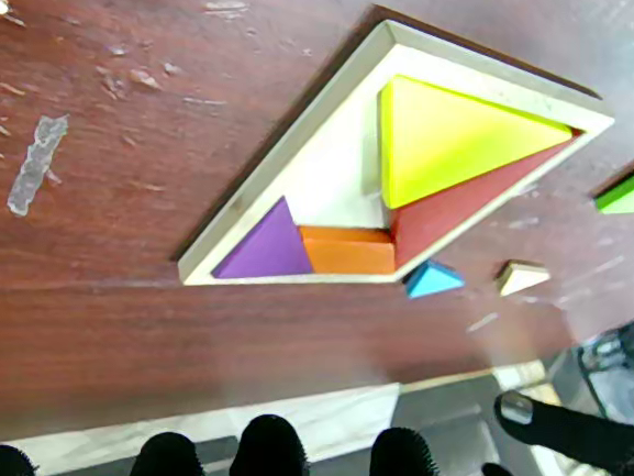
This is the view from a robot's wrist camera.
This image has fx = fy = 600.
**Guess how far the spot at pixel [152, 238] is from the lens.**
0.275 meters

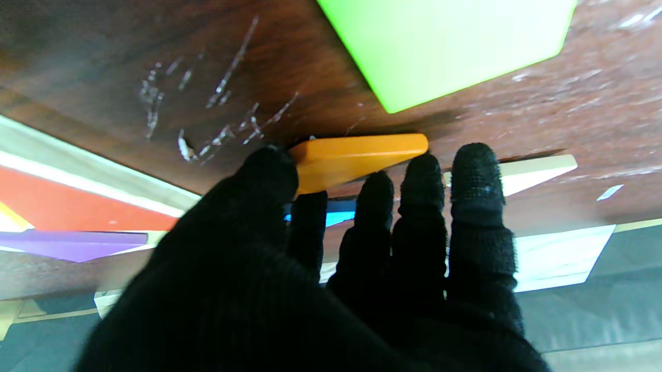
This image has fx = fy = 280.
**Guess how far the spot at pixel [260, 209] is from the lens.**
0.080 meters

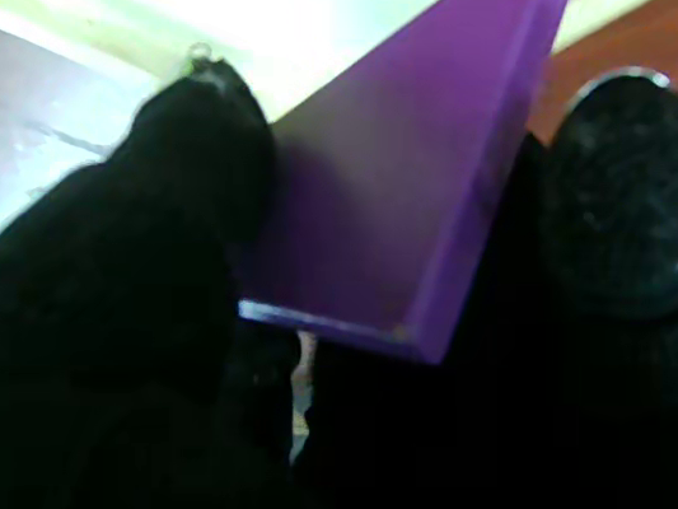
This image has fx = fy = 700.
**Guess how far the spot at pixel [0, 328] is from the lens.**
0.070 meters

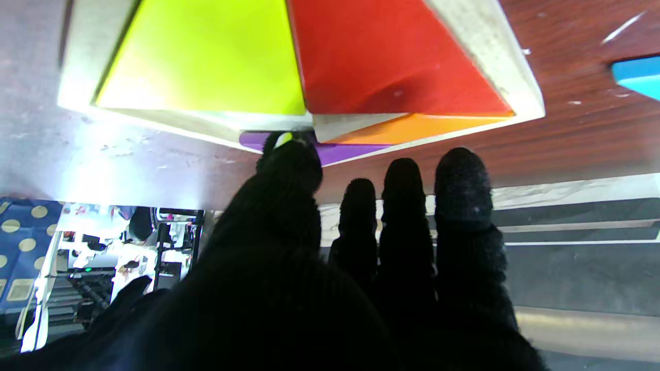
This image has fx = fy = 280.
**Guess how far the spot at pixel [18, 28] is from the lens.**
0.084 meters

